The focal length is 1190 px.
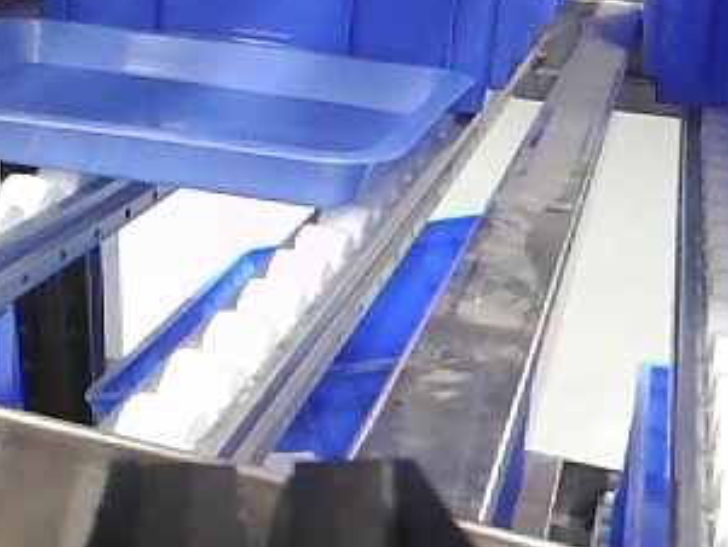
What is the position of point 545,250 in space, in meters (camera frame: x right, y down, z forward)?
(0.072, -0.009, 0.487)

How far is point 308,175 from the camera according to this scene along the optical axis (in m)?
0.53

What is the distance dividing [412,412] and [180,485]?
25.0 centimetres

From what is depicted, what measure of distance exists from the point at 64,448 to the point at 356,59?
0.47 meters

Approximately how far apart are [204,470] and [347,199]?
434 millimetres

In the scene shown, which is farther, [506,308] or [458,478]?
[506,308]

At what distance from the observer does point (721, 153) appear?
2.373 ft

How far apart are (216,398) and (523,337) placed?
105 millimetres

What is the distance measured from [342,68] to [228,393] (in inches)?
15.07

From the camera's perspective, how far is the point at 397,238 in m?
0.54

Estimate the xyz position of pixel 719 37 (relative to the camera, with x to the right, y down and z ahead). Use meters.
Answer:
(0.233, -0.156, 0.809)

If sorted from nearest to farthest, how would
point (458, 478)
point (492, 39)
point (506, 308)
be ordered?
point (458, 478), point (506, 308), point (492, 39)

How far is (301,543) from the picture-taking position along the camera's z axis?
0.327 feet

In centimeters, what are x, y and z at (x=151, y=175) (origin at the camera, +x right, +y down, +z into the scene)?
(-9.8, -4.5, 54.3)

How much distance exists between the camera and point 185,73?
0.77 meters

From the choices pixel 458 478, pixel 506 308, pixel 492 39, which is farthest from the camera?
pixel 492 39

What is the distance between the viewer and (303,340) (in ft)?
1.48

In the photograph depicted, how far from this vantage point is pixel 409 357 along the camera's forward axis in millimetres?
392

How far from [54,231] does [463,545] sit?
1.651 ft

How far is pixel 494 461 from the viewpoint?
0.34m

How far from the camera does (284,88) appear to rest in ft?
2.46

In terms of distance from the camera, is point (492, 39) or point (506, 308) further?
point (492, 39)
